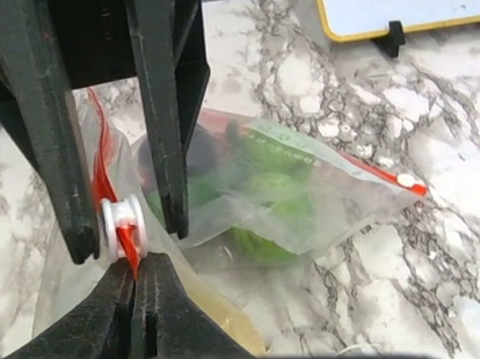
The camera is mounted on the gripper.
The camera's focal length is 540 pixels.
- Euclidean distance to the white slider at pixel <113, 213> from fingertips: 0.6 inches
